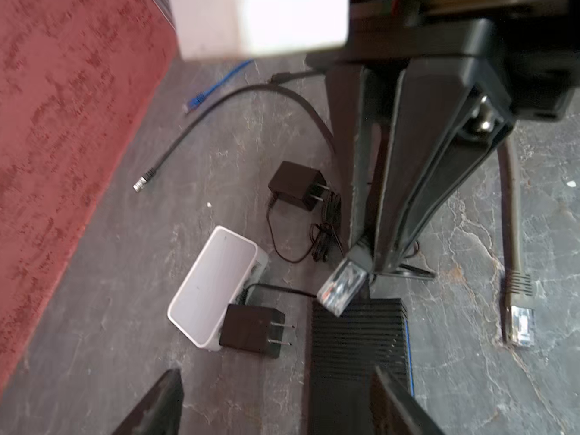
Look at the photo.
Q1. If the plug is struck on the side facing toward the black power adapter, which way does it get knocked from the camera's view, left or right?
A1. Right

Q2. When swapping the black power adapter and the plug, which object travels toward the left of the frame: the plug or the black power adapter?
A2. The plug

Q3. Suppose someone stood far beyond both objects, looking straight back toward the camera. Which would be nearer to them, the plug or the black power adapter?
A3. The black power adapter

